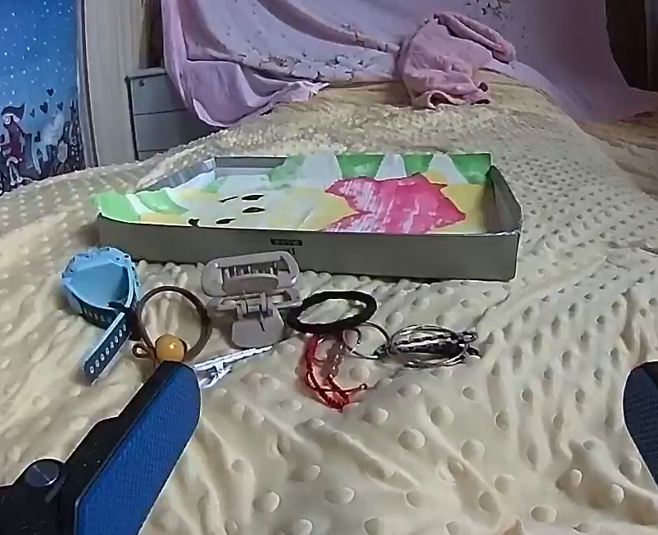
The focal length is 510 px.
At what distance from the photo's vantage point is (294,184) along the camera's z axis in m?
0.58

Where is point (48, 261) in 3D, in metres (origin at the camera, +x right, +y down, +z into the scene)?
(-0.242, 0.000, 0.386)

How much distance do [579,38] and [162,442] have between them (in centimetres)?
192.1

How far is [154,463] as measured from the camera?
9.2 cm

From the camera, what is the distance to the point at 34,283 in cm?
34.6

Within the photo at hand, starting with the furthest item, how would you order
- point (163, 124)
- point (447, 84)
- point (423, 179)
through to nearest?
point (163, 124)
point (447, 84)
point (423, 179)

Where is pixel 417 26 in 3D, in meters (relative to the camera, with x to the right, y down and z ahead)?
(0.282, -0.811, 1.544)

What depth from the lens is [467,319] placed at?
0.30m

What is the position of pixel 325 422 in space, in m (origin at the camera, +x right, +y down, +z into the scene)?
(-0.003, 0.072, 0.226)

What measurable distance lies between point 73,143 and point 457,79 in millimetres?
1054

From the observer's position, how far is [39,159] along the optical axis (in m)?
1.09

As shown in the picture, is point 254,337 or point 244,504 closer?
point 244,504

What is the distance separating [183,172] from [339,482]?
45.3cm

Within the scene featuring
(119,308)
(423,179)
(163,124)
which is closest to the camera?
(119,308)

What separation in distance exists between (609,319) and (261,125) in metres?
0.89

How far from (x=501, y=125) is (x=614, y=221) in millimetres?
547

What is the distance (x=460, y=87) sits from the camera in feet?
3.95

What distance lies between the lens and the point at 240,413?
234mm

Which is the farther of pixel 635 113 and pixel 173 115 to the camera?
pixel 173 115

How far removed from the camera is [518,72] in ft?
4.39

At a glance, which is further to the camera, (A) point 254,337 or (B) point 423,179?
(B) point 423,179

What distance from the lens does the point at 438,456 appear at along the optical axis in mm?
198

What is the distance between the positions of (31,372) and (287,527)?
188 millimetres
